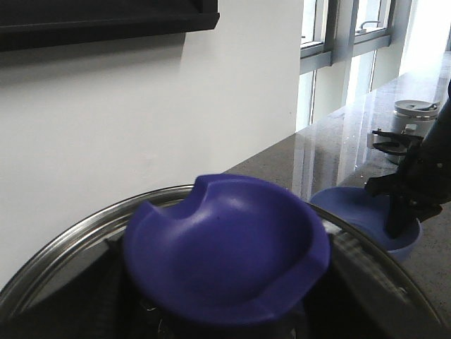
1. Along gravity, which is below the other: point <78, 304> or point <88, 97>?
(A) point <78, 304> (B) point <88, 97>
(B)
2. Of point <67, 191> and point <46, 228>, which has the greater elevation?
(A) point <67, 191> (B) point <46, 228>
(A)
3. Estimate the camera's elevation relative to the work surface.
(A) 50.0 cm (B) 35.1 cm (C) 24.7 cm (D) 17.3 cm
(B)
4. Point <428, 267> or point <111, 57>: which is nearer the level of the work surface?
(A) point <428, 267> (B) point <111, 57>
(A)
